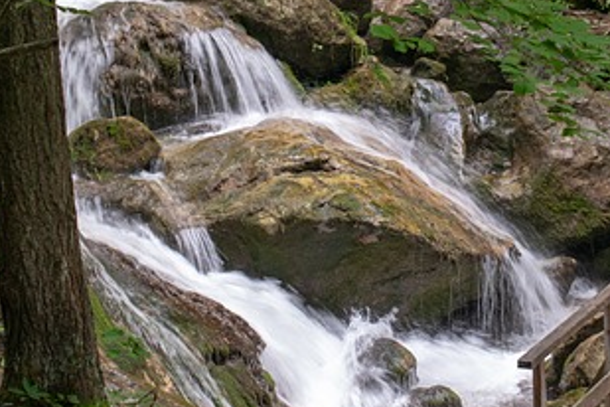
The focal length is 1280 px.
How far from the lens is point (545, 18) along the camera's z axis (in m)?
4.96

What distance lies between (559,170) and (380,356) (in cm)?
379

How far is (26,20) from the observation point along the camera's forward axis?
5465mm

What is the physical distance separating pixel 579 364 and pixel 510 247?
6.96 ft

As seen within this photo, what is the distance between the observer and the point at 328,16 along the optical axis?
48.3 ft

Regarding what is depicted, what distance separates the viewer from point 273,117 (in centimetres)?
1329

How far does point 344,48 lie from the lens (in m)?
14.7

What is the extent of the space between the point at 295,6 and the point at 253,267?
4303mm

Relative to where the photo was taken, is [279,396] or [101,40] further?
[101,40]

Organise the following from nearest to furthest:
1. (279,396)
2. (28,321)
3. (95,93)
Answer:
(28,321), (279,396), (95,93)

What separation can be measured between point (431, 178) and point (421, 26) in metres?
2.90

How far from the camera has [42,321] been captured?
554 cm

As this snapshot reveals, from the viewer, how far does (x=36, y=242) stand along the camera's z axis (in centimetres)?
551

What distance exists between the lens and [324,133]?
12.4 metres

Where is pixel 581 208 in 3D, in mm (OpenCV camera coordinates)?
(2930, 54, 13521)

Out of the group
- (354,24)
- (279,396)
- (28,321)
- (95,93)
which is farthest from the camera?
(354,24)

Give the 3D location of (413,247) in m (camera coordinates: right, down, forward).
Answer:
(0.96, 0.39, 11.36)

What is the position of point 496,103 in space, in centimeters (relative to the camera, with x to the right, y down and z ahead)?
(217, -113, 1443)

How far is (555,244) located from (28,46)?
1049 cm

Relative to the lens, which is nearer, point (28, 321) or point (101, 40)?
point (28, 321)

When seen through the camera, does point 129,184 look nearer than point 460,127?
Yes

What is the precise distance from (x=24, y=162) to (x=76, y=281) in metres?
0.56

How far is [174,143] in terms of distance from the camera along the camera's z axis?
41.7 ft
